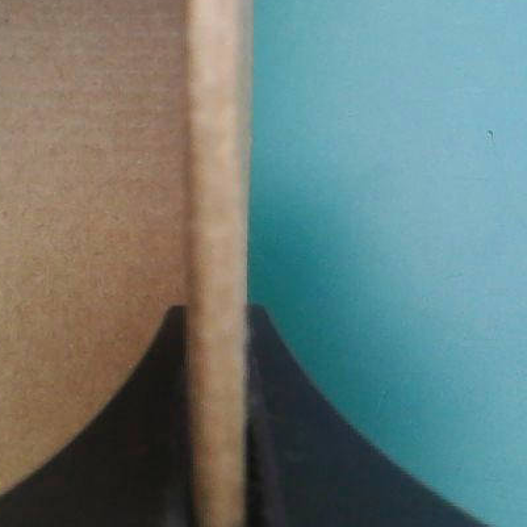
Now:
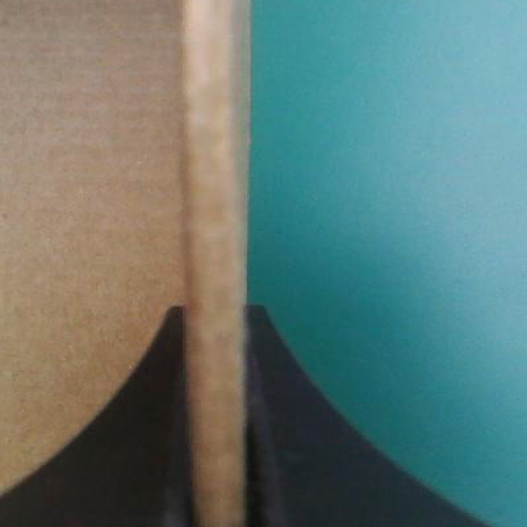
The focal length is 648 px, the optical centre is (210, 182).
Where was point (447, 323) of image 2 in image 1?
[318, 218]
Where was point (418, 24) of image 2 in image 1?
out of view
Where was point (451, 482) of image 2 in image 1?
[321, 357]
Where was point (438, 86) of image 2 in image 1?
[310, 0]
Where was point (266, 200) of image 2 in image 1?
hidden
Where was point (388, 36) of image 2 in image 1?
out of view
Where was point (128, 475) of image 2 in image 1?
on the gripper
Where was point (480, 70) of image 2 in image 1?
out of view
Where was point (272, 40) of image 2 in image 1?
out of view
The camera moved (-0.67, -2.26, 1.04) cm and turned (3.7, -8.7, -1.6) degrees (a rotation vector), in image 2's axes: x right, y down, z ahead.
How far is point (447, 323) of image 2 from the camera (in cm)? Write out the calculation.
Same point in image 1: (318, 218)
Lens distortion: small
Without the rotation = (318, 218) rotated by (-3.7, 8.7, 1.6) degrees = (422, 267)
Disparity in y = 267 - 323 = -56 px
Pixels from centre = 267 - 182 = 85 px
Depth = (focal length × move down - pixels from centre × move ahead) / disparity = (648 × (-2.26) - 85 × 1.04) / (-56) = (-1464.48 - 88.4) / (-56) = -1552.88 / (-56) = 27.7 cm
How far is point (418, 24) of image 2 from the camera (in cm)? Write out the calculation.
Same point in image 1: out of view, so can't triangulate
Depth ≈ 33.2 cm
